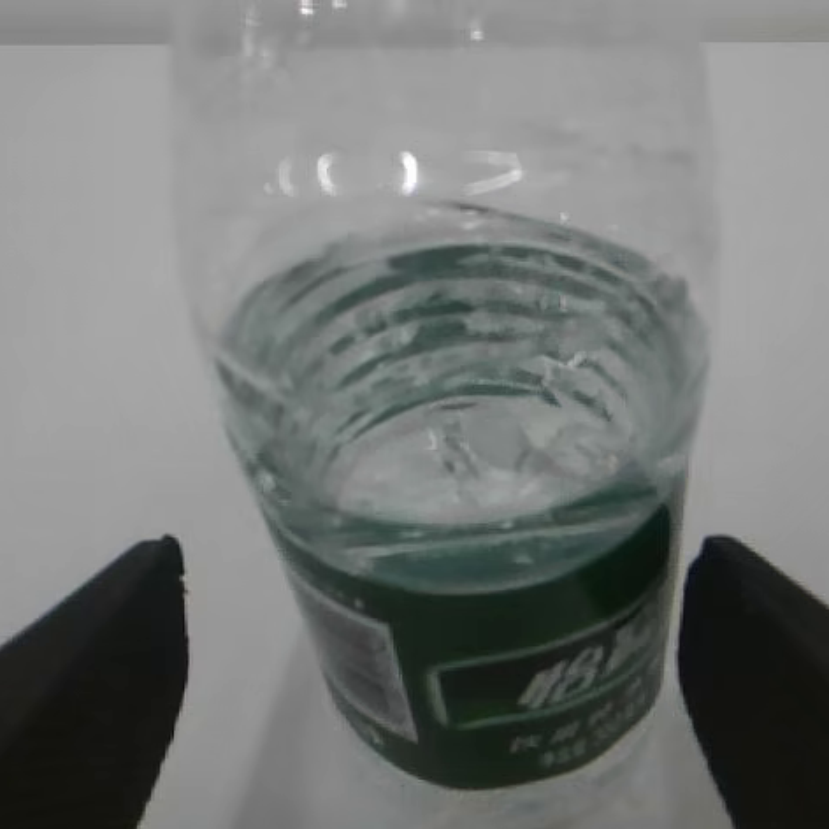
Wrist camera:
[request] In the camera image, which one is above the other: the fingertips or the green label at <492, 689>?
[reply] the fingertips
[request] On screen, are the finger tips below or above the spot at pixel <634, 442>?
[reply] below
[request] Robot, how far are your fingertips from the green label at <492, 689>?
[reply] approx. 0.9 in
